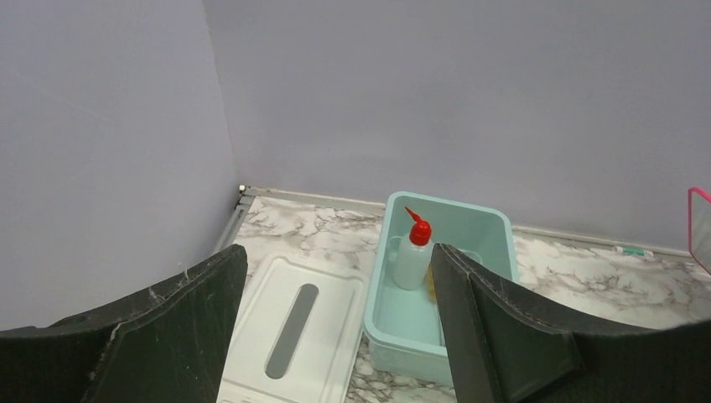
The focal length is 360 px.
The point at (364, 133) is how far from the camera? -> I'd estimate 0.720 m.
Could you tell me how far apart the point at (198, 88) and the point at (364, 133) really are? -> 0.308 m
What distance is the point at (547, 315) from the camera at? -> Approximately 0.076 m.
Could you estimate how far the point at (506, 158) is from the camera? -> About 0.717 m from the camera.
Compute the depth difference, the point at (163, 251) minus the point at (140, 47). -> It's 0.124 m deeper.
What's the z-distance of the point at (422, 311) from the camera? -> Around 0.642 m.
